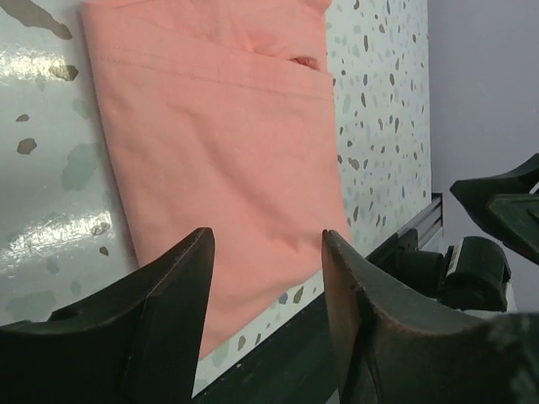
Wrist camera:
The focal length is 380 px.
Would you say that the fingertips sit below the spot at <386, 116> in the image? yes
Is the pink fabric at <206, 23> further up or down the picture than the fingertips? up
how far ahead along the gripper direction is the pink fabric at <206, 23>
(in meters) about 0.144 meters
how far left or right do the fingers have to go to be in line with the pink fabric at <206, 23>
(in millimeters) left: 41 millimeters
